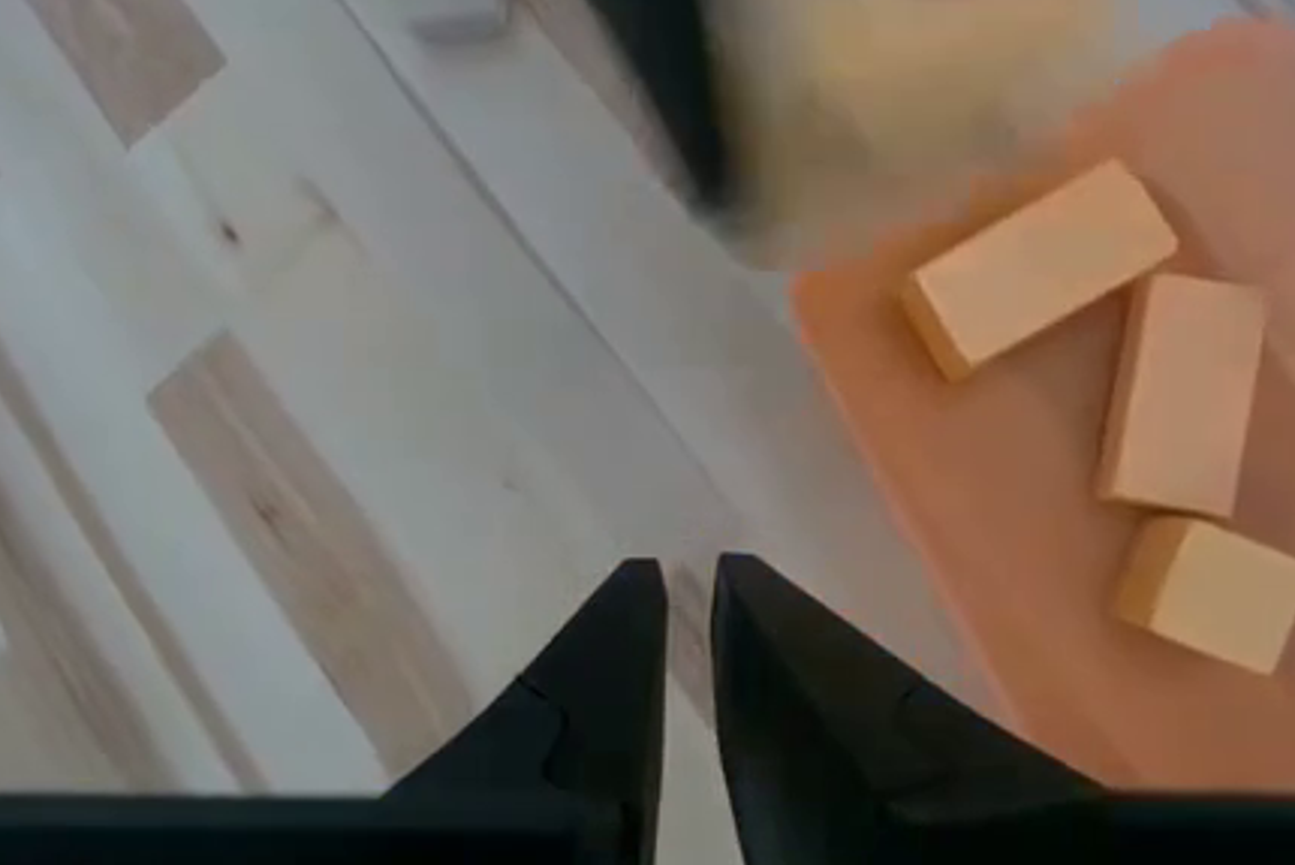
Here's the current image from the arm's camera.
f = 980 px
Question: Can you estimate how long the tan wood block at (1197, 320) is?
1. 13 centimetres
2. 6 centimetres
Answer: 2

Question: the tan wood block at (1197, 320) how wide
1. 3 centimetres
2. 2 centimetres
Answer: 1

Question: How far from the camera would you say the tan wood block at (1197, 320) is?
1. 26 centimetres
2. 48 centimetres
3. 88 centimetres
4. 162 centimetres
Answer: 1

